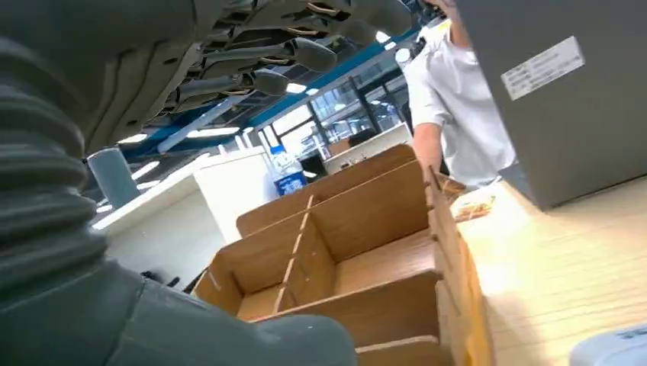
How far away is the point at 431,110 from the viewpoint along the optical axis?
2.999ft

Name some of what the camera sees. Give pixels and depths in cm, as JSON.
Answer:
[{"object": "box", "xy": [358, 252], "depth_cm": 25.3}]

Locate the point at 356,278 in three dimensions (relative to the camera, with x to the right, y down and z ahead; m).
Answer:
(0.018, 0.063, 0.232)

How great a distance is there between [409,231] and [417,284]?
0.092 m

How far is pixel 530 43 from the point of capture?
0.306m

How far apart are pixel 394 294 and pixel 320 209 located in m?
0.110

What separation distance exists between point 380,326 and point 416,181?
106 mm

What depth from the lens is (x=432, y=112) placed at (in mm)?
913

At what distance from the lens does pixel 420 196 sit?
232mm

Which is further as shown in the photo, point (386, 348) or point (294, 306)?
point (294, 306)

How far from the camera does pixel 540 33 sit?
300mm

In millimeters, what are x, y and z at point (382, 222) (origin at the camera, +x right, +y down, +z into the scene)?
(38, 25, 243)

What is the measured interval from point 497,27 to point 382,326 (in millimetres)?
299

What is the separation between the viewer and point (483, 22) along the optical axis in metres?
0.314

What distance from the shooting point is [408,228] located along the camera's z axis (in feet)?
0.784

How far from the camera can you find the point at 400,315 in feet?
0.516
